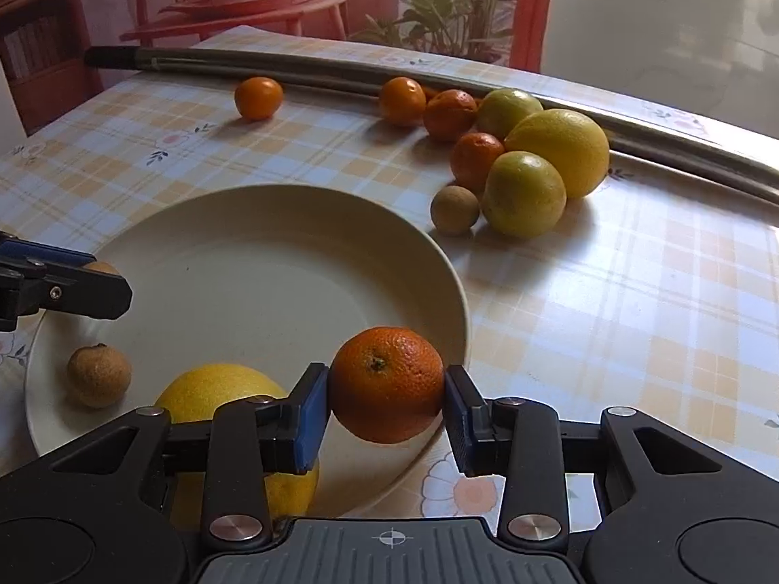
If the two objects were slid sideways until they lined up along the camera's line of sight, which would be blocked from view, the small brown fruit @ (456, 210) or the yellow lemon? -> the small brown fruit
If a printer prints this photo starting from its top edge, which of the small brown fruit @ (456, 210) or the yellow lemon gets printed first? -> the small brown fruit
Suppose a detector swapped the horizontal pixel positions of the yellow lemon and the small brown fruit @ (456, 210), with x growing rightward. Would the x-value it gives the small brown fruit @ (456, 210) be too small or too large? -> too small
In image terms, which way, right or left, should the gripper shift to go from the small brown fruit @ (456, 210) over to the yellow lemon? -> left
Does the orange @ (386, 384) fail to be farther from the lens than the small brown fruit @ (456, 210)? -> yes
